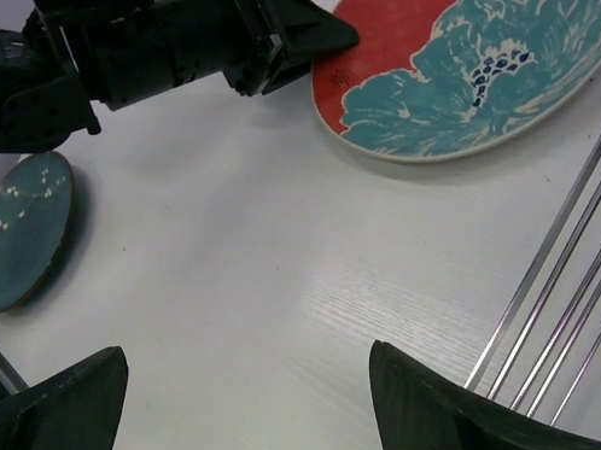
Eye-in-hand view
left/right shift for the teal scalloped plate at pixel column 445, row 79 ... 13.4 centimeters to the right
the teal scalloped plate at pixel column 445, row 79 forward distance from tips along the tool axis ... 24.7 centimeters
